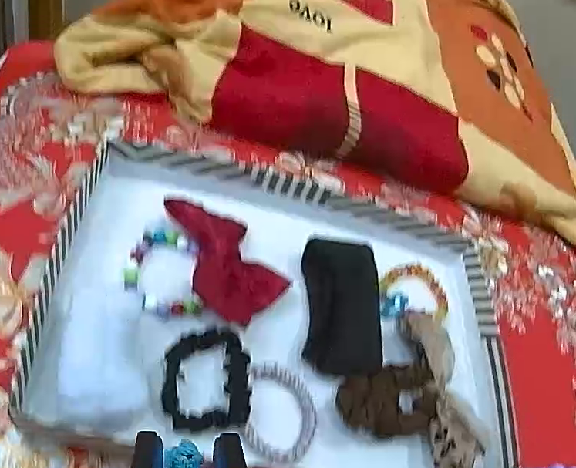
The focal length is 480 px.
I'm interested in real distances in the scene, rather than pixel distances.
<question>Kindly provide the distance between the point at (422, 229) and the point at (194, 232). Use a full sentence.</question>
<answer>distance from the point at (422, 229) to the point at (194, 232) is roughly 20.5cm</answer>
<question>How much distance separates the camera from the point at (234, 132)? Tell me briefly.</question>
<answer>The camera depth at the point at (234, 132) is 45.3cm.</answer>
<question>Give me the depth of the point at (194, 232). Use a full sentence.</question>
<answer>The z-distance from the camera to the point at (194, 232) is 33.0cm.</answer>
<question>Does the point at (61, 428) fall at a range of less than 13cm from the camera?</question>
<answer>no</answer>
